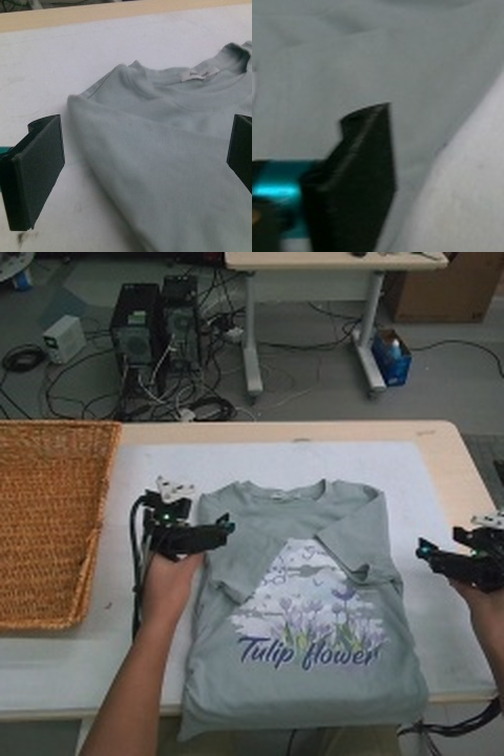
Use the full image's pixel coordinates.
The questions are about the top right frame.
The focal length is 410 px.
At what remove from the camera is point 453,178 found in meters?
0.19

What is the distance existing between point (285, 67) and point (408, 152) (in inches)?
3.97

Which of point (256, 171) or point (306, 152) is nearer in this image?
point (256, 171)

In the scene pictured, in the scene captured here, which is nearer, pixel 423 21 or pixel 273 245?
pixel 273 245

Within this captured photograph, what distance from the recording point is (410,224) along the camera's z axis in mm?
178

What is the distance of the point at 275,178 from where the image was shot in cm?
8.4

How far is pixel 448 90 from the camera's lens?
219mm

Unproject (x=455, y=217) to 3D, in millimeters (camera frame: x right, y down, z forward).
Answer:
(33, 39, 174)

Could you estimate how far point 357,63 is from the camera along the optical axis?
0.816 feet

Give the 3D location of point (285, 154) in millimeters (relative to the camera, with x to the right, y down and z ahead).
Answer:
(-43, 14, 220)

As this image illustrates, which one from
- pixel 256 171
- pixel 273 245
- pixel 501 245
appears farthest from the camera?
pixel 501 245

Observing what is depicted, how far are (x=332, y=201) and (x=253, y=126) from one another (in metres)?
0.17

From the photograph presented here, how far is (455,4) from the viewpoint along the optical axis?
262mm

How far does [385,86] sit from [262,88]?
71mm

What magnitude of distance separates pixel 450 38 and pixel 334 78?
0.231ft

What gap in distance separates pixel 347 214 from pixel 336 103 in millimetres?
155

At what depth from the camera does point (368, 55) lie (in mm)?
250

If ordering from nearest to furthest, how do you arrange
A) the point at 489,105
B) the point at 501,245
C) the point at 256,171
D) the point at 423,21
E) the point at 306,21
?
the point at 256,171 → the point at 501,245 → the point at 489,105 → the point at 423,21 → the point at 306,21

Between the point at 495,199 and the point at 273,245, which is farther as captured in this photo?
the point at 495,199

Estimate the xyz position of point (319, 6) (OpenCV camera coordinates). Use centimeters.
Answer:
(-3.7, -8.0, 29.3)

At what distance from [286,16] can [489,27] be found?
0.442ft

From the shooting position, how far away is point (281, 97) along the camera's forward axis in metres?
0.24

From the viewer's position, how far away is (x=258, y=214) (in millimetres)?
73
